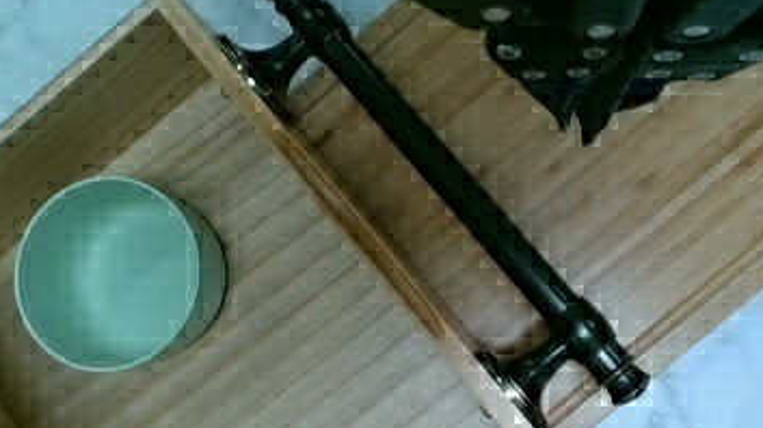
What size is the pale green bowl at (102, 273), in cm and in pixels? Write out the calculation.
True size ≈ 11.9 cm
Opposite edges: (85, 179), (148, 359)
Apparent size = √((148 - 85)² + (359 - 179)²) = 191 px
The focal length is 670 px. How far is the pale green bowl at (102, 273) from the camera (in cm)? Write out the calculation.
Distance = focal length × true size / apparent size = 670 × 11.9 / 191 = 41.7 cm
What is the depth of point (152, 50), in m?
0.399
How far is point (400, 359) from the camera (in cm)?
42.7
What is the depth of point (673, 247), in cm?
42.2
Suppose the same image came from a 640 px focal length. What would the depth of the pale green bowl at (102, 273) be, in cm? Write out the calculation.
Distance = focal length × true size / apparent size = 640 × 11.9 / 191 = 39.9 cm
